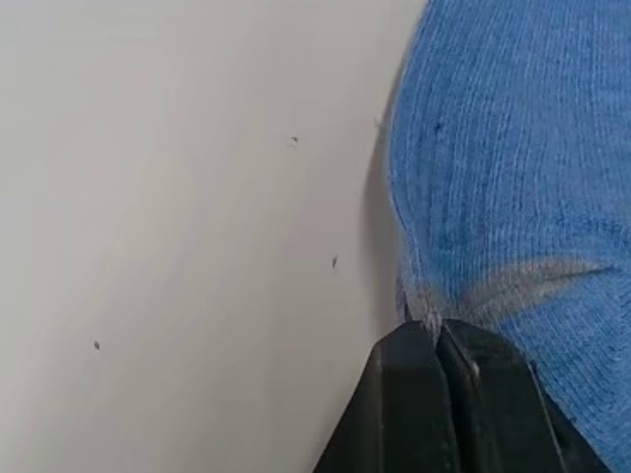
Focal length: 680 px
**Work out how far the surface at (232,324) is from the camera's viewpoint. (in inches) Digits only.**
4.6

**what is distance of the surface at (506,360) to the camera
(in inches) Digits only.**
2.9

**From the camera, how far is the surface at (527,79)? (in inches) Digits only.**
4.8

**Where along the depth axis is the surface at (357,278), counting from the camera? (in inches) Digits only.**
4.6

